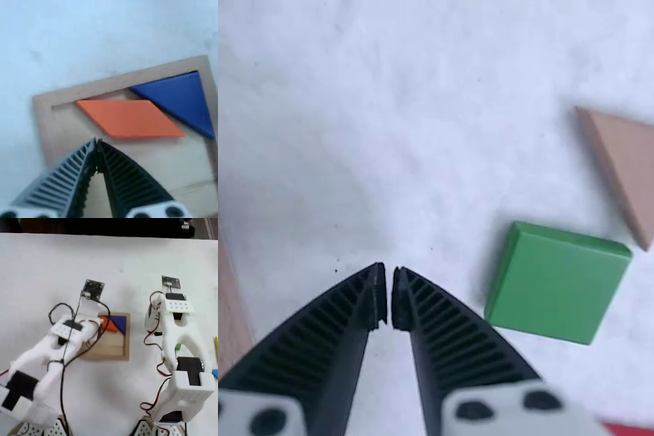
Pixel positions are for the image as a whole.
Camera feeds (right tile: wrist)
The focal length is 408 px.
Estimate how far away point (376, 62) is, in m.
0.112
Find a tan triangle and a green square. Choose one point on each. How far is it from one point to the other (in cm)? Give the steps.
Tan triangle: at (641, 168), depth ≈ 11.5 cm
Green square: at (558, 282), depth ≈ 12.7 cm
Offset in the image plane ≈ 3.9 cm
Depth offset = 12.7 - 11.5 = 1.2 cm
Straight-line distance = √(offset in the image plane² + depth offset²) = √(3.9² + 1.2²) = 4.1 cm
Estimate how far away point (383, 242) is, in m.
0.134
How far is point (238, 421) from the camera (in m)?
0.070
